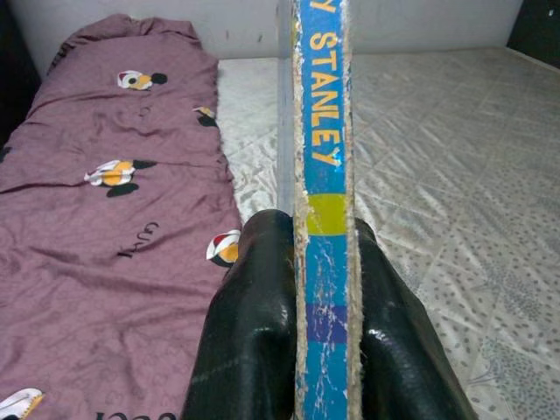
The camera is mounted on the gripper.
The picture puts the surface at <189, 156> at a depth of 76.2 cm.
From where the picture was taken, the surface at <454, 315> is about 49.0 cm away.
The distance between the lens and the surface at <318, 73> is 6.4 cm.
